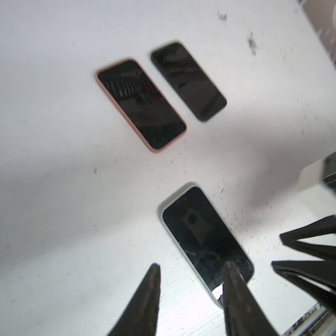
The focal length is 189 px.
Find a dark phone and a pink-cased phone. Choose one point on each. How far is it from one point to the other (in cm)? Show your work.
Dark phone: at (187, 81), depth ≈ 33.9 cm
Pink-cased phone: at (141, 104), depth ≈ 29.2 cm
Offset across the image ≈ 8.9 cm
Depth offset = 33.9 - 29.2 = 4.7 cm
Total distance = √(offset across the image² + depth offset²) = √(8.9² + 4.7²) = 10.1 cm
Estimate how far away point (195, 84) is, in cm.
34.2
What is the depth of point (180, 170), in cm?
29.1
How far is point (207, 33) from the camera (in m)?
0.411
